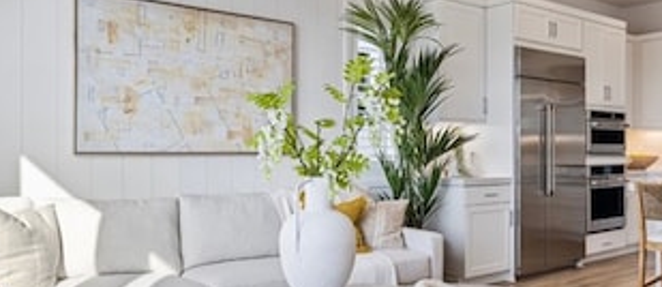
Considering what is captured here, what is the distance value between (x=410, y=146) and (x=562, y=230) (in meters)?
1.84

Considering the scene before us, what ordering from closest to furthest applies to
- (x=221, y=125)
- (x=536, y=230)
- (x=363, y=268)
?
(x=363, y=268), (x=221, y=125), (x=536, y=230)

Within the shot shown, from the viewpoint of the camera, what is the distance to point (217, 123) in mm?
4165

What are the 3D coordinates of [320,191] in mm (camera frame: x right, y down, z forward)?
(-31, 166, 2178)

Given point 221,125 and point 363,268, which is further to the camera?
point 221,125

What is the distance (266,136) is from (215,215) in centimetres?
159

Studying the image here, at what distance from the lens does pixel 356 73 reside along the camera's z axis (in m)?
2.21

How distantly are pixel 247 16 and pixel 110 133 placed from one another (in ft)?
3.84

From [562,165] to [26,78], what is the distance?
408 centimetres

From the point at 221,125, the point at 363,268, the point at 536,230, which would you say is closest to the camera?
the point at 363,268

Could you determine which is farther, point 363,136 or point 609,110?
point 609,110

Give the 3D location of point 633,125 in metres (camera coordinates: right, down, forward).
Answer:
(3.28, -0.20, 6.70)

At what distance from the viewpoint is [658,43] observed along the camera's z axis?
6555 millimetres

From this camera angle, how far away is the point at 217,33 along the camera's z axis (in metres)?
4.18

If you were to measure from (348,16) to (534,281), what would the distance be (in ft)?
8.45

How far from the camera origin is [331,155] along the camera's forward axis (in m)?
2.21

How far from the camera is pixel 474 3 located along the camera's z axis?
207 inches

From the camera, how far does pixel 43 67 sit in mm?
3655

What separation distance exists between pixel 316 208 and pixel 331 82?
2.60 meters

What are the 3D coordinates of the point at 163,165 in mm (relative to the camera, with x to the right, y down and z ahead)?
(-1003, 144, 4006)

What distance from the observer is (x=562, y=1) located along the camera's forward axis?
6562 millimetres

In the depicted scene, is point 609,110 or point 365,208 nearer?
point 365,208

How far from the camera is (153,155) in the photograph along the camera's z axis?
3.96 metres
